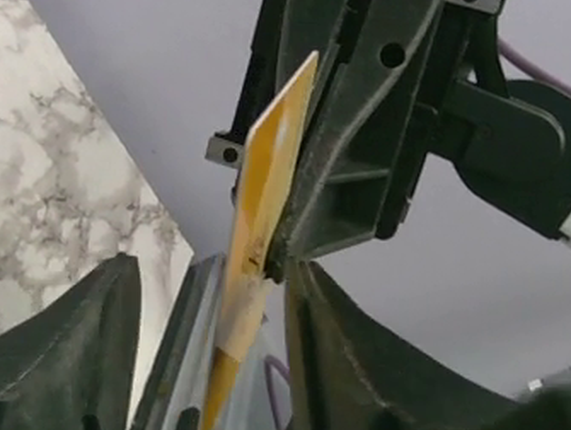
Which one is more distant from the lens: point column 549, row 384 or point column 469, row 74?
point column 549, row 384
Check which of point column 82, row 17 and point column 348, row 147 is farther from the camera.
point column 82, row 17
Which one is closer up, point column 336, row 343 or point column 432, row 65?
point column 336, row 343
Report the point-to-point distance between point column 566, row 161 and point column 432, row 65.
about 8.5 centimeters
